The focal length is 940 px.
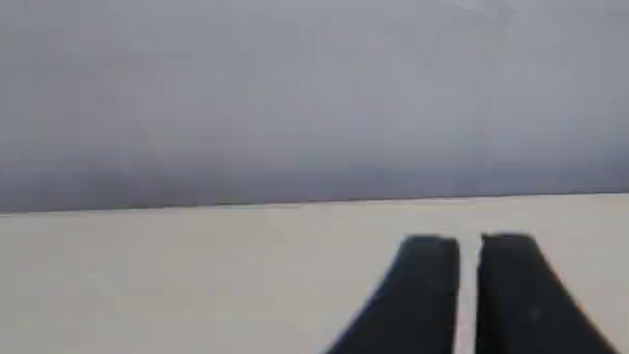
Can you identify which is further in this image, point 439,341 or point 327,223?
point 327,223

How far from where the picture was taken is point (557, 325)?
0.296 ft

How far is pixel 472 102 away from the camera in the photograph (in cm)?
70.6

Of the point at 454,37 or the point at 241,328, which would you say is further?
the point at 454,37

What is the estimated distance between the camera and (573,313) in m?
0.09

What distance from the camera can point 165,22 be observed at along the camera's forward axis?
70.9 centimetres

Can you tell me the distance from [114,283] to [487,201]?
27.0cm

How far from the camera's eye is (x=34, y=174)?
0.77 m

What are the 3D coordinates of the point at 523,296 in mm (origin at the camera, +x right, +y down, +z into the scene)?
(21, 12, 96)

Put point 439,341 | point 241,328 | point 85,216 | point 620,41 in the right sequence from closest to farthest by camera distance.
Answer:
point 439,341 → point 241,328 → point 620,41 → point 85,216

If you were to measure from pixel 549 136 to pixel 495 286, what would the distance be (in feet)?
2.07

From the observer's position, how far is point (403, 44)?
2.278 feet

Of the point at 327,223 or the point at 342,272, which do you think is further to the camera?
the point at 327,223

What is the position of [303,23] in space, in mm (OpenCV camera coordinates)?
(-8, -113, 697)

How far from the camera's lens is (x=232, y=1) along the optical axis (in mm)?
696

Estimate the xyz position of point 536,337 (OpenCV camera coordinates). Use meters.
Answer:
(0.021, 0.015, 0.088)

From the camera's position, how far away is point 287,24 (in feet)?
2.29

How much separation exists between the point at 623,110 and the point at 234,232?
0.993ft

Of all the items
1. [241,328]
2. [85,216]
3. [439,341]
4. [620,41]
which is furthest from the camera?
[85,216]

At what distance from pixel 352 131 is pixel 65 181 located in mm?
226

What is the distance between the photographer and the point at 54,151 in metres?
0.76

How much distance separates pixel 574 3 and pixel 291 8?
208 mm

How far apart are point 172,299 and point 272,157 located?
171mm
